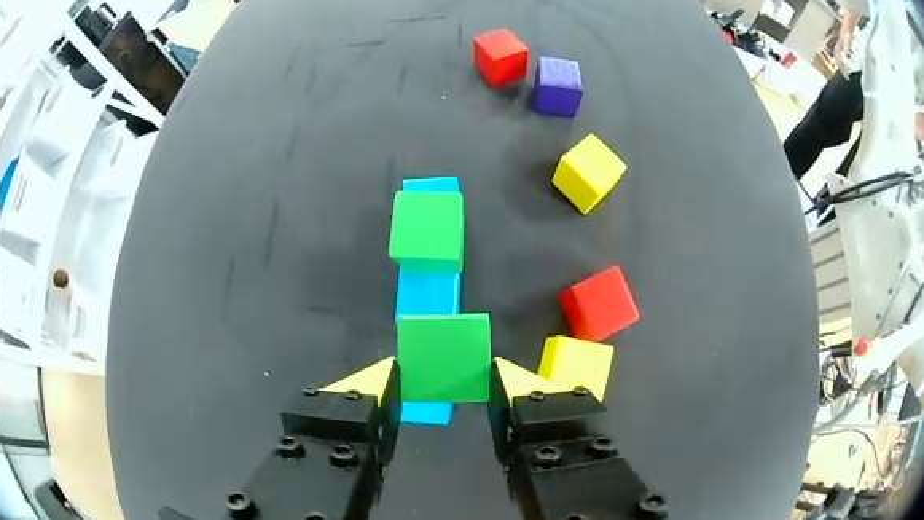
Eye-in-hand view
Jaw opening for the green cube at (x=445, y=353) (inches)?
1.3 in wide.

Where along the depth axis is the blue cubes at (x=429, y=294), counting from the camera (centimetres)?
Depth: 16.1 cm.

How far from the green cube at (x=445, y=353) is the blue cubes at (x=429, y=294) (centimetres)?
Straight line: 5.4 cm.

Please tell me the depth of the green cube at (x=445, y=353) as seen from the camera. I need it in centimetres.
Approximately 10.9 cm.

